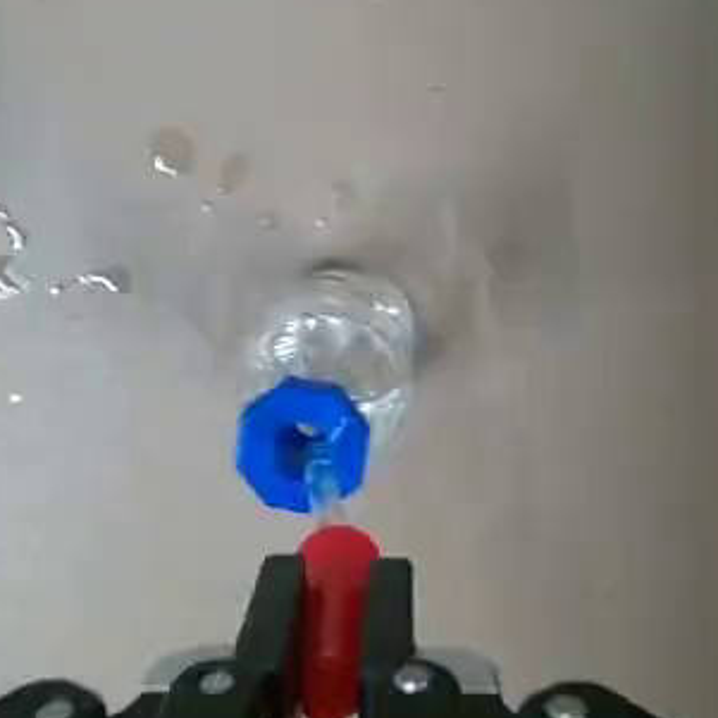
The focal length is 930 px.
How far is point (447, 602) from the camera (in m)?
0.363
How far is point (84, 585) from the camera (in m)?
0.371
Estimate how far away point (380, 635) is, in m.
0.121
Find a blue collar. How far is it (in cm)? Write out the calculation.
Pixel: (301, 437)
Edges: (296, 514), (308, 380)
Apparent size = sqrt((308 - 296)**2 + (514 - 380)**2) = 135 px
Real size ~ 3.6 cm
Distance = focal length * real size / apparent size = 930 * 3.6 / 135 = 24.8 cm
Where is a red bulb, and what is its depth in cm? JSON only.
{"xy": [325, 621], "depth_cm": 13.9}
